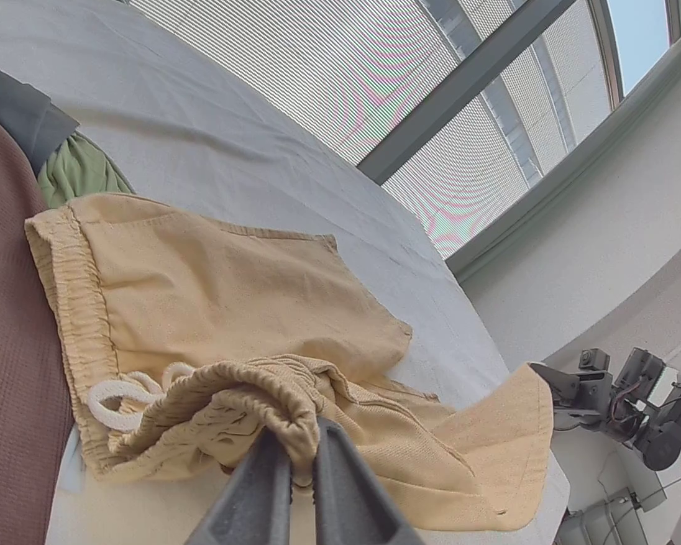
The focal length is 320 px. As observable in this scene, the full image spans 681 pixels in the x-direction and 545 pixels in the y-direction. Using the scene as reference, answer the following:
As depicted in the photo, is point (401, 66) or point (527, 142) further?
point (527, 142)

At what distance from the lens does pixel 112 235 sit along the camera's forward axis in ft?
0.627

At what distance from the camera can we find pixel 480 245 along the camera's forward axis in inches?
82.57

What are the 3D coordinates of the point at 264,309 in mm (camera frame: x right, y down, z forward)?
(-73, 37, 307)

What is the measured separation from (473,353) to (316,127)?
1.082m

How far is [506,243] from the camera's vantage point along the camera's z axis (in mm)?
2082

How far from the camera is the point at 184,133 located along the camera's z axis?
42.3cm

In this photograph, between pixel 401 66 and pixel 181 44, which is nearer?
pixel 181 44

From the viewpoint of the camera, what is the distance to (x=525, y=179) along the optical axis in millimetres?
1902

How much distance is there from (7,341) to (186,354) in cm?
10.5

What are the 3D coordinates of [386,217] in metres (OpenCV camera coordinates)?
(0.165, -0.196, 1.144)

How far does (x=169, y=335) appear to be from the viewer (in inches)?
7.23

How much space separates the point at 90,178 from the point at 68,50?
0.345m

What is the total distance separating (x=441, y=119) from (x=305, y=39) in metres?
0.720

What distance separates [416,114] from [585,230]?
4.461ft

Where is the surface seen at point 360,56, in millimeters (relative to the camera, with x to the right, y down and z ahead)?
(103, -867, 1143)

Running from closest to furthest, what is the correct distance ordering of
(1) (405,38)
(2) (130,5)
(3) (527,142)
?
(2) (130,5)
(1) (405,38)
(3) (527,142)

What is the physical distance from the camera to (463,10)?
1.116m

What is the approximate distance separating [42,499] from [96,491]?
3.6cm

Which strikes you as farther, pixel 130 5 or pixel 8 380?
pixel 130 5

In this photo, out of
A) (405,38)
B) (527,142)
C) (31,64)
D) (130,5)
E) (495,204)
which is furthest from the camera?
(495,204)

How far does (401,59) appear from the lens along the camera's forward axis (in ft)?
3.975

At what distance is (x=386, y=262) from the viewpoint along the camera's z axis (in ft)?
2.618
